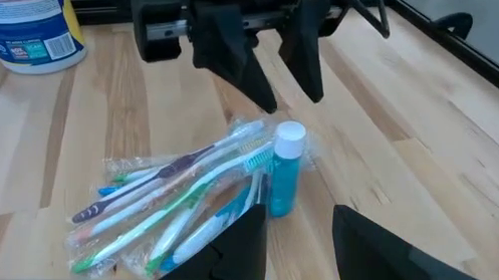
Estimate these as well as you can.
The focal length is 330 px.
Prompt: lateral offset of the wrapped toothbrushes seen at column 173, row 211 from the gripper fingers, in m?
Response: Left by 0.089 metres

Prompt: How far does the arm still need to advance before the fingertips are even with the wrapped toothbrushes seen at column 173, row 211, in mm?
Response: 139 millimetres

